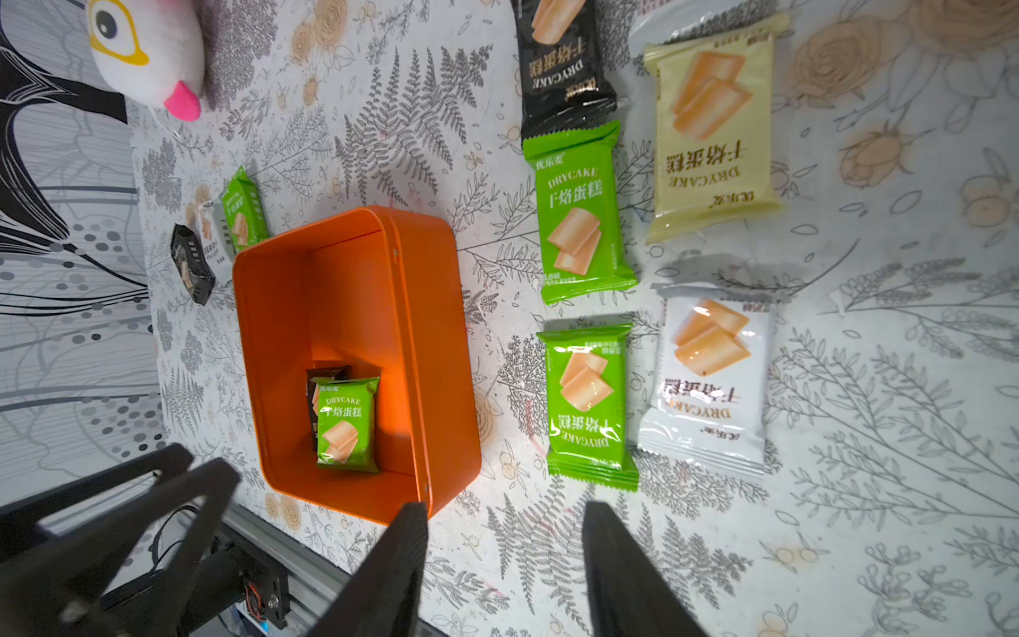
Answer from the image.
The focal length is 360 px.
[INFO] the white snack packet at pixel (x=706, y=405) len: 7.9 centimeters
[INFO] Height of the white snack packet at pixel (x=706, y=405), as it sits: 1.8 centimeters
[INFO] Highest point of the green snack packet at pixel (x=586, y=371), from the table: 1.7 centimeters
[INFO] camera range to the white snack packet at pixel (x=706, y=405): 16.4 centimeters
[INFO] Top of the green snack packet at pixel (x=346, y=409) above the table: 3.4 centimeters
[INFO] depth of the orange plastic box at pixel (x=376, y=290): 28.4 centimeters
